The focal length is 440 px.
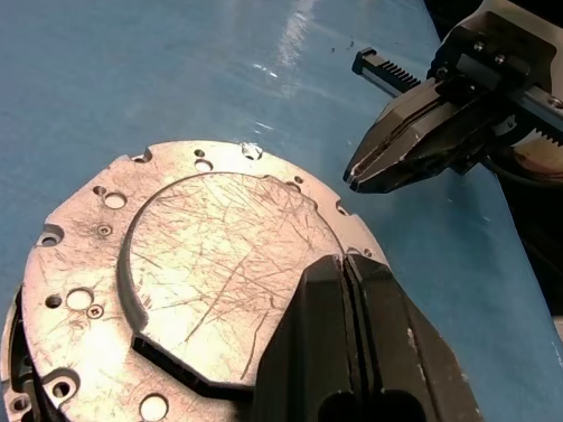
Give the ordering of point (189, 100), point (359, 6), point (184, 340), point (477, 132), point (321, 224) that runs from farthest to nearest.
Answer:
point (359, 6)
point (189, 100)
point (477, 132)
point (321, 224)
point (184, 340)

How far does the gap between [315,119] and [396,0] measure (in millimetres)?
354

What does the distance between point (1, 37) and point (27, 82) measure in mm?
39

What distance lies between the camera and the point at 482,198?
28.3cm

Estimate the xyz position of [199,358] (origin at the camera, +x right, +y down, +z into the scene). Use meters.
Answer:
(-0.015, 0.028, 0.082)

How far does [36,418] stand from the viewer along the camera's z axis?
0.275ft

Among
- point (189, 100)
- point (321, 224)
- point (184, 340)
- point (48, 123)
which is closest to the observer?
point (184, 340)

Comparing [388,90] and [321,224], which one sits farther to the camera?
[388,90]

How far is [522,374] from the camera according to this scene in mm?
193

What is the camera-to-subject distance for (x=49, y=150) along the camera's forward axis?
0.191 m

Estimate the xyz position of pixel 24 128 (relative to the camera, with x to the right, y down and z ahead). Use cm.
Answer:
(-11.2, -3.6, 19.5)

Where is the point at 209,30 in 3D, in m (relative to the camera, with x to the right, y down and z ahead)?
(-0.051, -0.130, 0.319)

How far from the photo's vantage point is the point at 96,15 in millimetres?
281

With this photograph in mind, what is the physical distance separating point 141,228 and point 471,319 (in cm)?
17.0

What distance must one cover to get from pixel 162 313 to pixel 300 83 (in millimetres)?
252

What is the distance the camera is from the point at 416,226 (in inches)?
9.39

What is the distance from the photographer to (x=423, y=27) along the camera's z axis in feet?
1.667

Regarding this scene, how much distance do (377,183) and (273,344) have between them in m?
0.092

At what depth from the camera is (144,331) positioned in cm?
8.3

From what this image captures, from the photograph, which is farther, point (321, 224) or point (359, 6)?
point (359, 6)

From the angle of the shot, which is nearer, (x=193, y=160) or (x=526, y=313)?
(x=193, y=160)

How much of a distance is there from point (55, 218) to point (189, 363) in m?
0.045

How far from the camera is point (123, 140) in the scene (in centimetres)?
21.1
